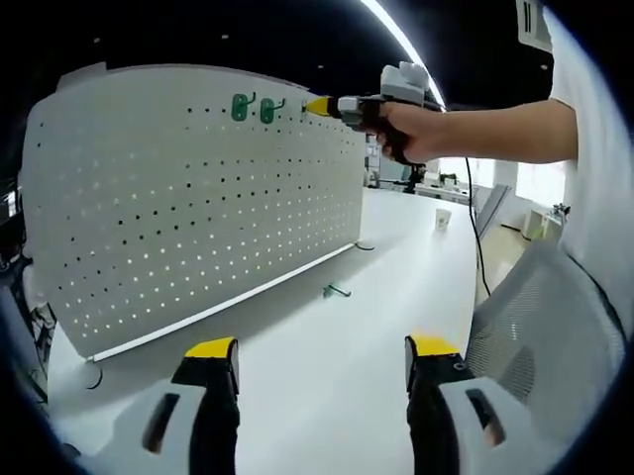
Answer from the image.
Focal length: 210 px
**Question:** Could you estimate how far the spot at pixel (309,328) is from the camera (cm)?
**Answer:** That's 29.2 centimeters.

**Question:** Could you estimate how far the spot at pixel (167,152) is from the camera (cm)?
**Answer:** That's 19.2 centimeters.

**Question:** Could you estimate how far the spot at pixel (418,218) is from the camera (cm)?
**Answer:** That's 96.5 centimeters.

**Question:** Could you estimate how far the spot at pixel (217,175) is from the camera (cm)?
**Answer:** That's 25.7 centimeters.

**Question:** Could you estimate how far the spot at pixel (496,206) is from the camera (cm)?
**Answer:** That's 64.8 centimeters.

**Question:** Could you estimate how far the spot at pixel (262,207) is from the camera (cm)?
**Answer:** That's 33.3 centimeters.

